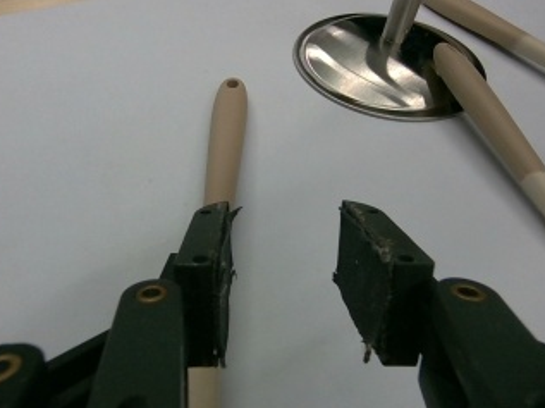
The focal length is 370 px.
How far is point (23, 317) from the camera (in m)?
0.155
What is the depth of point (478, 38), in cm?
32.2
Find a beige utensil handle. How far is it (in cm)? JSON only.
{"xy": [480, 102], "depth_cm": 22.4}
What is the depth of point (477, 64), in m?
0.289
